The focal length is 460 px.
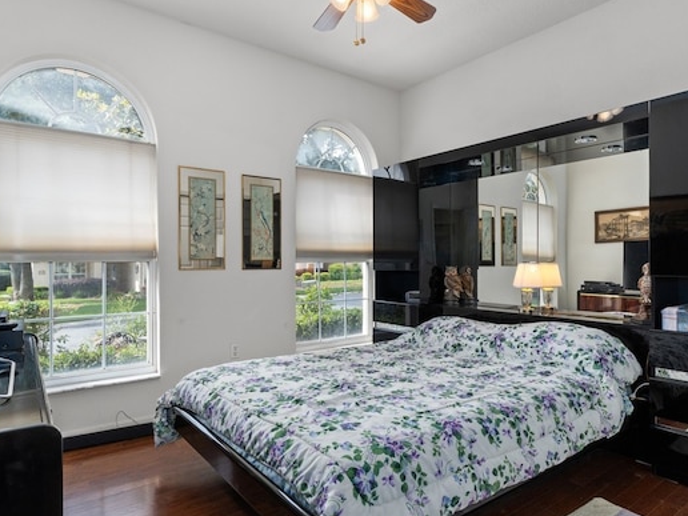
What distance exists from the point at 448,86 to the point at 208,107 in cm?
234

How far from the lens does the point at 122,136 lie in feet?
11.9

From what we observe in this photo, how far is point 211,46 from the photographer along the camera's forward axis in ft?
12.8

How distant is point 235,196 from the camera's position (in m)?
4.01

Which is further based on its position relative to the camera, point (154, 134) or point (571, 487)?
point (154, 134)

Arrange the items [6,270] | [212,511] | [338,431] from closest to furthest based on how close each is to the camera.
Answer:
[338,431] → [212,511] → [6,270]

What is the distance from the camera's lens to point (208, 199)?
3.88 m

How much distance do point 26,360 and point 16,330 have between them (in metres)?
0.42

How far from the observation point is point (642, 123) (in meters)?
2.85

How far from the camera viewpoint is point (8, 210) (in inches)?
123

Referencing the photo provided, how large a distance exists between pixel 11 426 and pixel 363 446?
109cm

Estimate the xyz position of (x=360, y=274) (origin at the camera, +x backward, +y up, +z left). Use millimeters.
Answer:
(-4994, -173, -190)

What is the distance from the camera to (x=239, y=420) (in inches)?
85.4

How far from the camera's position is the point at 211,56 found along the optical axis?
153 inches

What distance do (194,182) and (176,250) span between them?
0.57 m

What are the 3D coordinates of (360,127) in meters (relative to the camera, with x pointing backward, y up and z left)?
(-4.83, 1.37, -0.18)

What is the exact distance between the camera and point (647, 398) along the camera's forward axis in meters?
2.76

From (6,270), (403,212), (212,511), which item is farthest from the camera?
(403,212)

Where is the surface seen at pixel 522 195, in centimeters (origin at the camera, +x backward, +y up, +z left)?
(-374, 52, -149)

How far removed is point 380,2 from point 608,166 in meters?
2.02

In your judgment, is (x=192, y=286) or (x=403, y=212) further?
(x=403, y=212)

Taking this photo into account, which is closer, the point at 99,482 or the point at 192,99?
the point at 99,482

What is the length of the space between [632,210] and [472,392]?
1.83 metres
